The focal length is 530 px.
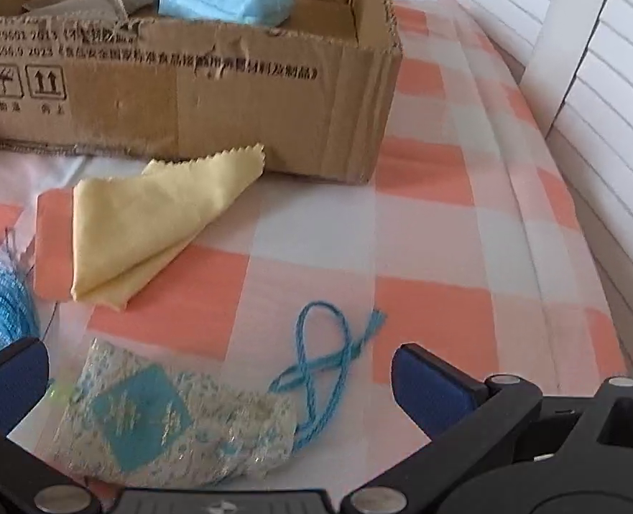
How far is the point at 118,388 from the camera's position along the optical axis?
163 mm

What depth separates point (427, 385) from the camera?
11.8 centimetres

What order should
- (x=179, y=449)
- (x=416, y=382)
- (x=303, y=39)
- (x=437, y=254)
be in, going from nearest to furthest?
(x=416, y=382) < (x=179, y=449) < (x=303, y=39) < (x=437, y=254)

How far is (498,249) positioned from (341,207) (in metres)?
0.083

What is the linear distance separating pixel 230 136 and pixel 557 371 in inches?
7.29

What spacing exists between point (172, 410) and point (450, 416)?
0.302 ft

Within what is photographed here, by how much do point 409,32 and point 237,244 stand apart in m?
0.291

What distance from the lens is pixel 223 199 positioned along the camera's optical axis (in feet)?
0.785

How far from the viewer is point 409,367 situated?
0.416 feet

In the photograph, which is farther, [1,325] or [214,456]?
[1,325]

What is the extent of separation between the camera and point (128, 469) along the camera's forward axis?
14.9cm

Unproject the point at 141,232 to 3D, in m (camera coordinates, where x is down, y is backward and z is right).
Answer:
(-0.010, -0.217, -0.074)

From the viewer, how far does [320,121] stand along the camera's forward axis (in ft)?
0.788

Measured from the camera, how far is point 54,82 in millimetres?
223

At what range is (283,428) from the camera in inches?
6.25

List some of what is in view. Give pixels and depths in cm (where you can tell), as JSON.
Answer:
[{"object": "checked tablecloth", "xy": [447, 231], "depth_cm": 26.5}, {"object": "cardboard box", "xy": [154, 95], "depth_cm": 23.0}, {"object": "patterned sachet", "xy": [167, 421], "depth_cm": 15.8}, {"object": "blue cord", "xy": [323, 361]}]

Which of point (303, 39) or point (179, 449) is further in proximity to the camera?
point (303, 39)

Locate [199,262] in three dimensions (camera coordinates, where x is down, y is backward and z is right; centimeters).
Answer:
(0.2, -22.8, -5.0)
